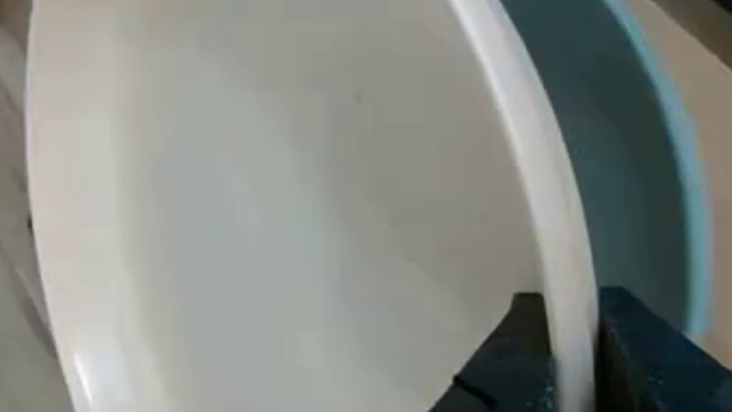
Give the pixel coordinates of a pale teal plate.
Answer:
(633,159)

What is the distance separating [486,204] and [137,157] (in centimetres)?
12.6

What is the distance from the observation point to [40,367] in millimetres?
603

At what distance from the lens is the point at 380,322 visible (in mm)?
157

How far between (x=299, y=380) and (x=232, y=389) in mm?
26

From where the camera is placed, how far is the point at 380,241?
0.154 metres

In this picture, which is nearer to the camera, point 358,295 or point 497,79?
point 497,79

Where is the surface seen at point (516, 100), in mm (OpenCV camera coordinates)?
(19, -13, 88)

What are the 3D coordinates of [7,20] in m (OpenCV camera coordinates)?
(-0.286, -0.151, 0.637)

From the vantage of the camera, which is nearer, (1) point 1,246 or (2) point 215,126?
(2) point 215,126

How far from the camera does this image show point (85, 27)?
202 millimetres

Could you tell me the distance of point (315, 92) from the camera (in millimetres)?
163

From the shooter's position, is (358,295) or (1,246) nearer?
(358,295)

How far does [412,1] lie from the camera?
0.419 feet

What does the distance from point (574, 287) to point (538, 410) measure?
0.078 ft

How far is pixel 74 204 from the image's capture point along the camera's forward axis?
0.224 m

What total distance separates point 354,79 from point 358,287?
4.6 cm

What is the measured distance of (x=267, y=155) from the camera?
182 mm
